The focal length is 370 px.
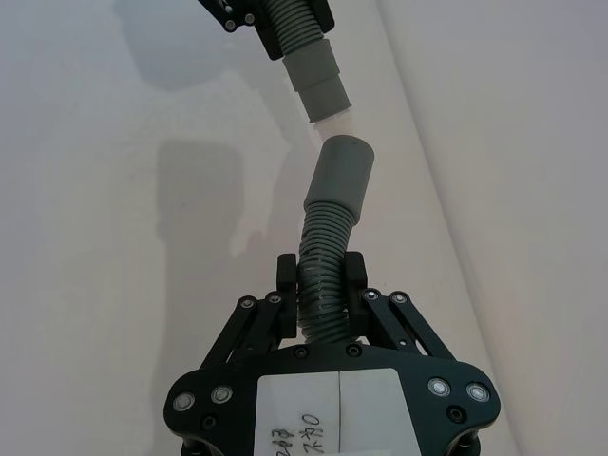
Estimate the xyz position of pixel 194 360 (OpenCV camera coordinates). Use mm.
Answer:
(-53, 63, 176)

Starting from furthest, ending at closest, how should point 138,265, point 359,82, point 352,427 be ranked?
point 359,82, point 138,265, point 352,427

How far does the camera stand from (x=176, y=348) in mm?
174

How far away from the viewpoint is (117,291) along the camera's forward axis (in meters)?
0.168

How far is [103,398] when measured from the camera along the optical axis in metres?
0.154

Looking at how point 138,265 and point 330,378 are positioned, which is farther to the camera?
point 138,265

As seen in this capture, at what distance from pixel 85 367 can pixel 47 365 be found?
1.3cm

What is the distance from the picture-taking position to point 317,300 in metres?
0.156

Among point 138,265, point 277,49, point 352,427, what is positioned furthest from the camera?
point 138,265

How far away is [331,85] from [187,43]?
128mm

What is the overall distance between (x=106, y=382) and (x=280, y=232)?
112 millimetres

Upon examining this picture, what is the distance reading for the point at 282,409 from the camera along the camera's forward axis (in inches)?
3.83

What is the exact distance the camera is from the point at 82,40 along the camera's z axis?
7.52 inches

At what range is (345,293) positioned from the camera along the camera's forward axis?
0.520ft

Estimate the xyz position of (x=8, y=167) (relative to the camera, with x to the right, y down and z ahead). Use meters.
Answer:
(-0.129, -0.026, 0.160)

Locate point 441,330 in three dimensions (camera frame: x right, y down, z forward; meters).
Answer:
(0.095, 0.072, 0.262)

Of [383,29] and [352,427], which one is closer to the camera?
[352,427]

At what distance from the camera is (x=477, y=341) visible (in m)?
0.277

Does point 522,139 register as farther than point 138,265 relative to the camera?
Yes

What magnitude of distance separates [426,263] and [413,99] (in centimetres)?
14.7

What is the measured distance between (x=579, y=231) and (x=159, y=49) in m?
0.353

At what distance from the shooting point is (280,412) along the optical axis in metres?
0.097

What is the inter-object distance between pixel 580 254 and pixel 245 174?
0.294 meters
